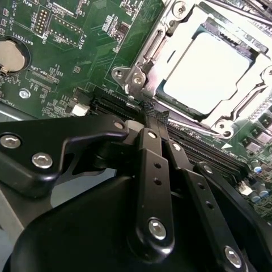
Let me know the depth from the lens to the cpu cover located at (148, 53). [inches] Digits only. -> 5.3
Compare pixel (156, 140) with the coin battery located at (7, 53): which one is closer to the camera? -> pixel (156, 140)
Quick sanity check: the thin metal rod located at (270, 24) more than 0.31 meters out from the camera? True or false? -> False.
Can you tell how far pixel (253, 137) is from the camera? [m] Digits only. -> 0.174
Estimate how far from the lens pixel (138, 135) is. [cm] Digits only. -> 12.0
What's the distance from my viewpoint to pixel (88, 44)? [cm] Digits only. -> 13.9
